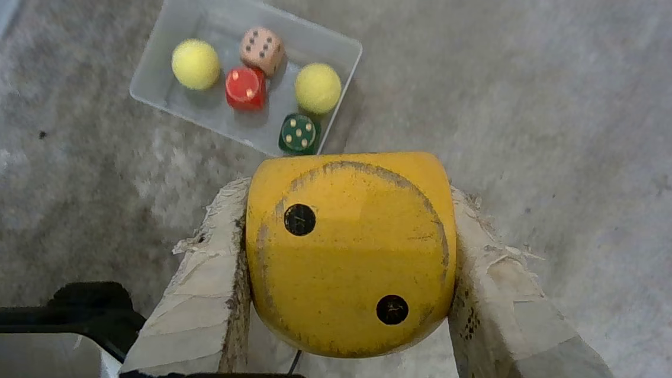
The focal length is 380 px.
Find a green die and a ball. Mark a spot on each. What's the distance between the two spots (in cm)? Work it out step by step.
Green die: pixel (301, 131), depth ≈ 50.8 cm
Ball: pixel (317, 83), depth ≈ 50.2 cm
Offset in the image plane ≈ 6.5 cm
Depth offset = 50.8 - 50.2 = 0.6 cm
Distance = √(offset in the image plane² + depth offset²) = √(6.5² + 0.6²) = 6.5 cm
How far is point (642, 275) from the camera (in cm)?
55.1
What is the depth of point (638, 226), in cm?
54.9
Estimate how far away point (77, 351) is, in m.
0.32
